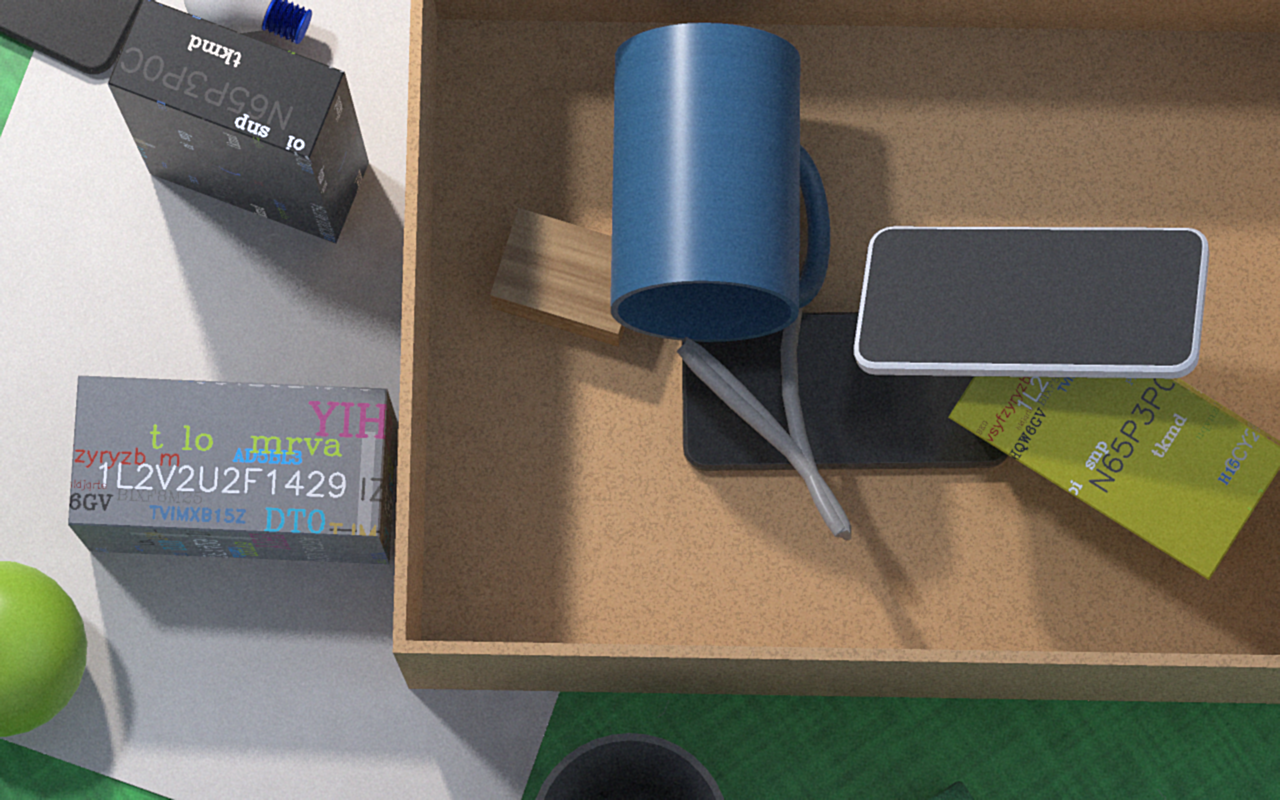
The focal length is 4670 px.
The z-distance from the camera to the block seen at (557, 277) is 2.00 m.
The phone seen at (1033, 302) is at a depth of 1.91 m.
The camera sees point (1061, 583) at a depth of 2.00 m.
Along the camera's viewing axis, the mug seen at (712, 185) is 1.93 m out.
From the block seen at (557, 277) to the mug seen at (712, 185) it is 0.10 m.
The scene depth at the box seen at (240, 119) is 1.88 m.
